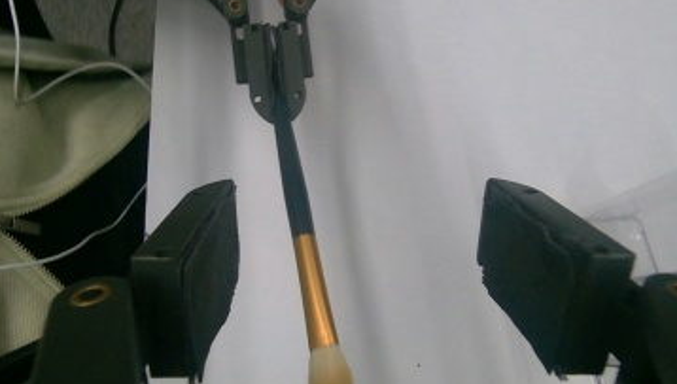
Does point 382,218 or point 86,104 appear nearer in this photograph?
point 382,218

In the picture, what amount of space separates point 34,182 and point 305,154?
17.8 cm

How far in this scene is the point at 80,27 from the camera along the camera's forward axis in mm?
986

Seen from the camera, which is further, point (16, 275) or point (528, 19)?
point (528, 19)

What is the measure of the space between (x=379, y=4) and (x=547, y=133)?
153 millimetres

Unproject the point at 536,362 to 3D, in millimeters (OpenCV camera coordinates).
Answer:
(112, 97, 239)

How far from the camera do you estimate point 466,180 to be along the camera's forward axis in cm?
26.9

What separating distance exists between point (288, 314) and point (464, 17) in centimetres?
24.9

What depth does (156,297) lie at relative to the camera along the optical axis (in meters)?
0.067

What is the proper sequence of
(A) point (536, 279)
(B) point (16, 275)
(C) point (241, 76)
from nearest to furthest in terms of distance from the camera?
(A) point (536, 279) → (C) point (241, 76) → (B) point (16, 275)

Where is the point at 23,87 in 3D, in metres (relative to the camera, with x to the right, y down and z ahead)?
(-0.228, -0.075, 0.285)

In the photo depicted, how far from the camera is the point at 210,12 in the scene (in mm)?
291

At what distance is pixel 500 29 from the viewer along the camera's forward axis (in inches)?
12.23

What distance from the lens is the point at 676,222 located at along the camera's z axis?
188 millimetres

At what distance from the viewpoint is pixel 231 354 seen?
22.4 cm

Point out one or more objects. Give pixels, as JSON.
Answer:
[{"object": "brush", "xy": [305, 258]}]

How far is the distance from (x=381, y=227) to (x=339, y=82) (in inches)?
4.14

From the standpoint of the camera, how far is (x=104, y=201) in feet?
0.958
